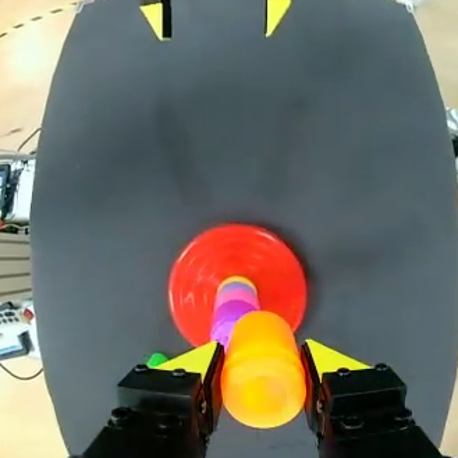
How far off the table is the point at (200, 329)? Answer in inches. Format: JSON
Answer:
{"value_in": 1.0}
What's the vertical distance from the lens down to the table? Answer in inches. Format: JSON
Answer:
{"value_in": 14.6}
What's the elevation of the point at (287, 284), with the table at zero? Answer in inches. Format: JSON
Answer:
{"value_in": 0.8}
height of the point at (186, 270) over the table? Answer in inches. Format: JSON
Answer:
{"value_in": 0.9}
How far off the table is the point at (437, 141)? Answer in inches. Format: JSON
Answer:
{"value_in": 0.0}
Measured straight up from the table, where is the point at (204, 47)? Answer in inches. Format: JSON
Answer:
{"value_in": 0.0}
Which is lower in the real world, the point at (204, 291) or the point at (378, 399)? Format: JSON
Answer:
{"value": "point at (204, 291)"}
